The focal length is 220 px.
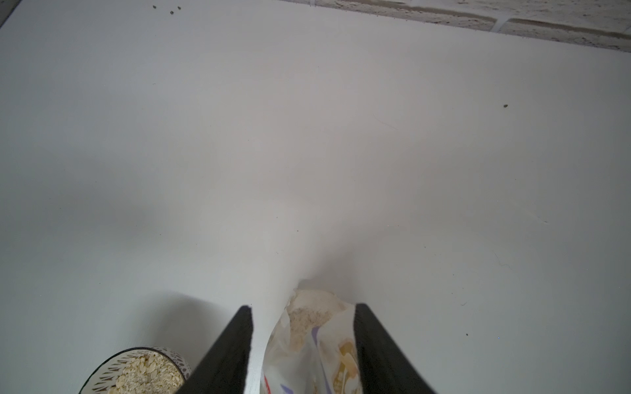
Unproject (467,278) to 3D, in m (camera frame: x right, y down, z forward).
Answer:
(0.198, 0.097, 0.269)

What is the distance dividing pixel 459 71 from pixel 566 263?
0.938 feet

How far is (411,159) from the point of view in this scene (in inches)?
12.42

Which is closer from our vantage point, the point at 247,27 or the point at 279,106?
the point at 279,106

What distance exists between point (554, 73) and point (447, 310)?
0.389 metres

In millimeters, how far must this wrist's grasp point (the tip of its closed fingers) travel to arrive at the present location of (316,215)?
204

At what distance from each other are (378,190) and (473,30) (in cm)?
31.6

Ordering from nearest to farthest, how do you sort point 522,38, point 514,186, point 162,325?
point 162,325
point 514,186
point 522,38

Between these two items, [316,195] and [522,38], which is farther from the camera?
[522,38]

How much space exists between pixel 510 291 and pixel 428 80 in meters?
0.295

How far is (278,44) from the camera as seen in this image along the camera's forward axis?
1.269ft

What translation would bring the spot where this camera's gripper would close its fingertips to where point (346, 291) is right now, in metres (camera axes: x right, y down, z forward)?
(0.050, 0.062, 0.176)

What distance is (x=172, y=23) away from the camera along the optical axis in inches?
16.25

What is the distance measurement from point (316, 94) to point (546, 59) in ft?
1.233

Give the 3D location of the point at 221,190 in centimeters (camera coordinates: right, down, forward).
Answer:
(-11.9, -0.4, 31.4)

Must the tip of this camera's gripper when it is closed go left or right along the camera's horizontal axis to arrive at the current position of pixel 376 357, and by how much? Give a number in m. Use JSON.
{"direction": "right", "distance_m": 0.022}

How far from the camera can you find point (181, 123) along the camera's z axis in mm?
348

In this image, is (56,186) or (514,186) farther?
(56,186)

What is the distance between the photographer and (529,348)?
0.810 ft

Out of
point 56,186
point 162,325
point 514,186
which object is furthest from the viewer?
point 56,186

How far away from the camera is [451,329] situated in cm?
25.5

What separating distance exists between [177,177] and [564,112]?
577 millimetres

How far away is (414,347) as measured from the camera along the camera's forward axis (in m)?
0.252

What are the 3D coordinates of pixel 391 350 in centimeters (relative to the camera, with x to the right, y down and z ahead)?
(2.7, 4.5, 6.8)

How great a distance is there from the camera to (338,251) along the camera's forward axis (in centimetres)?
28.4

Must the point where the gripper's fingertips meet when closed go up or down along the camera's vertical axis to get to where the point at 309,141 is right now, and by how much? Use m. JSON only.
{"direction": "up", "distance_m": 0.123}

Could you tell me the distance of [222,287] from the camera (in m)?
0.278
